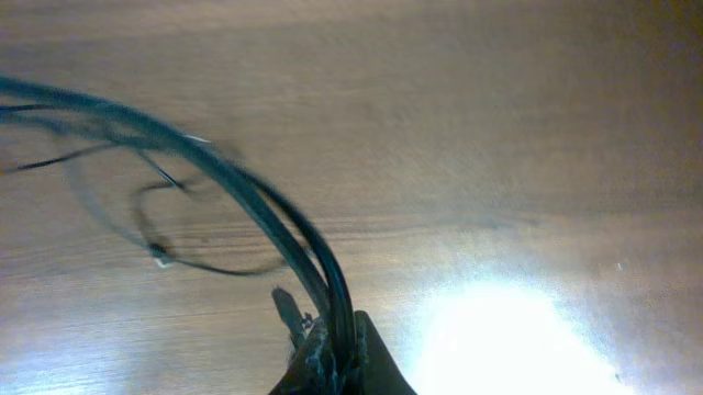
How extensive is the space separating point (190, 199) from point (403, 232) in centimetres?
25.5

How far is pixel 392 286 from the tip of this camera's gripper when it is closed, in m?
0.343

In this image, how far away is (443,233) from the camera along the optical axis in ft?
1.408

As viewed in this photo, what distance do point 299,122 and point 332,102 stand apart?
0.046 metres

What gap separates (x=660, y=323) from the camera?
437 mm

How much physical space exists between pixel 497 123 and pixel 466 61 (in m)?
0.084

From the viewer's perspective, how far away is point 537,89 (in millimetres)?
437

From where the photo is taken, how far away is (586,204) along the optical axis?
43.6 cm

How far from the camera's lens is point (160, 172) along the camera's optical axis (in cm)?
41.9

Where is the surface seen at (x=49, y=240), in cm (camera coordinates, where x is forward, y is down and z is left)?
(41.3, 5.1, 34.9)

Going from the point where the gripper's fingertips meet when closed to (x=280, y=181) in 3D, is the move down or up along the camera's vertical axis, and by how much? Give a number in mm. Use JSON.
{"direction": "up", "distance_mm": 53}

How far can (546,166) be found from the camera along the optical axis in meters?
0.436

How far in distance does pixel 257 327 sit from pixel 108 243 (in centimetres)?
20.2

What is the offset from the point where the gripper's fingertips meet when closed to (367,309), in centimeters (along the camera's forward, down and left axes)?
(33.0, 10.0, -2.3)

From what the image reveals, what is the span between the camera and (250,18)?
0.427 meters

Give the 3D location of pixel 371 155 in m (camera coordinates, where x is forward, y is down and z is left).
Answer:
(0.428, -0.050, -0.028)

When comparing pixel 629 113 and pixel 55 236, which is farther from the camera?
pixel 629 113

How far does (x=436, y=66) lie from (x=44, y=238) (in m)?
0.508

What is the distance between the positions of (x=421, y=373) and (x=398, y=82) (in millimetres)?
352

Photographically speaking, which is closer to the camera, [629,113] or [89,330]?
[89,330]

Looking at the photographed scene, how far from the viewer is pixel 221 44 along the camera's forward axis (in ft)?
1.394

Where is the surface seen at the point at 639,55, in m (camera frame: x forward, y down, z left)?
(0.443, -0.178, -0.366)

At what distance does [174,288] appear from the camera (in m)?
0.417

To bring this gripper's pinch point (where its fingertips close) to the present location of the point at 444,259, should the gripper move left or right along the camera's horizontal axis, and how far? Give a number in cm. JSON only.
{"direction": "right", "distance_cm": 11.5}
